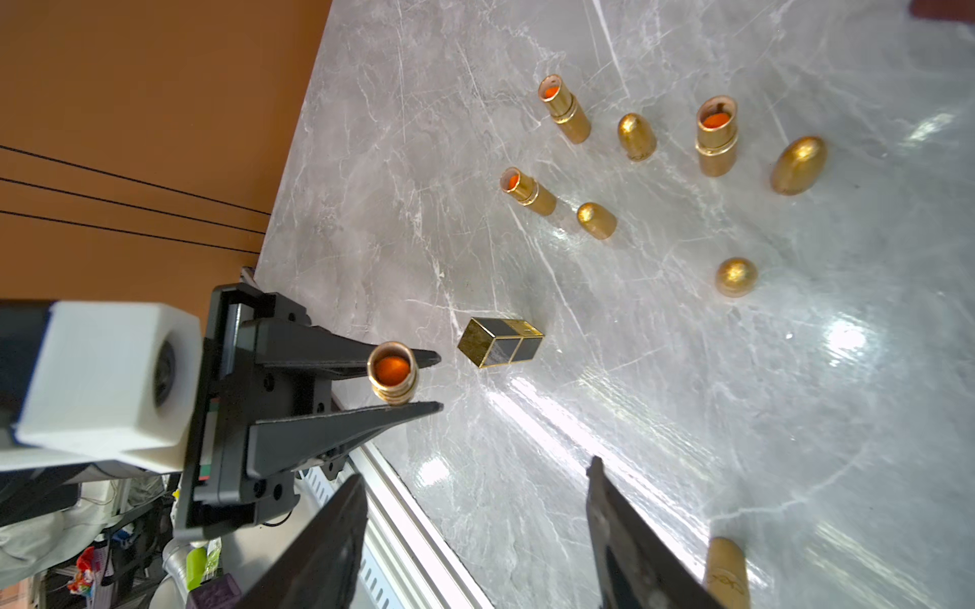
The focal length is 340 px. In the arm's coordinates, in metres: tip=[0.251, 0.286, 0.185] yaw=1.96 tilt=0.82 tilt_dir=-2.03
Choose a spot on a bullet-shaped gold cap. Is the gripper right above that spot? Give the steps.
Bullet-shaped gold cap: at (800, 163)
Spot straight below the gripper: (625, 403)
Error right in the picture ≈ 0.092 m
Error up in the picture ≈ 0.120 m
Picture right, in the arm's axes = (cos(yaw), sin(yaw)) = (cos(1.96), sin(1.96)) = (-0.379, 0.925)
Picture up, in the arm's axes = (-sin(yaw), cos(yaw)) = (-0.925, -0.379)
Move = error right × picture right + error up × picture up = 0.092 × (-0.379, 0.925) + 0.120 × (-0.925, -0.379) = (-0.146, 0.040) m
New position = tip + move = (0.251, 0.286) + (-0.146, 0.040) = (0.105, 0.326) m
Length of the move = √((-0.146)² + 0.040²) = 0.151 m
Lined up (within 0.02 m)? 0.151 ≥ 0.02, so no
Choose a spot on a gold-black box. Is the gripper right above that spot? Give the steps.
Gold-black box: at (495, 341)
Spot straight below the gripper: (625, 403)
Error right in the picture ≈ -0.059 m
Error up in the picture ≈ 0.040 m
Picture right, in the arm's axes = (cos(yaw), sin(yaw)) = (cos(1.96), sin(1.96)) = (-0.379, 0.925)
Picture up, in the arm's axes = (-sin(yaw), cos(yaw)) = (-0.925, -0.379)
Move = error right × picture right + error up × picture up = -0.059 × (-0.379, 0.925) + 0.040 × (-0.925, -0.379) = (-0.015, -0.070) m
New position = tip + move = (0.251, 0.286) + (-0.015, -0.070) = (0.236, 0.216) m
Length of the move = √((-0.015)² + (-0.070)²) = 0.072 m
Lined up (within 0.02 m)? 0.072 ≥ 0.02, so no
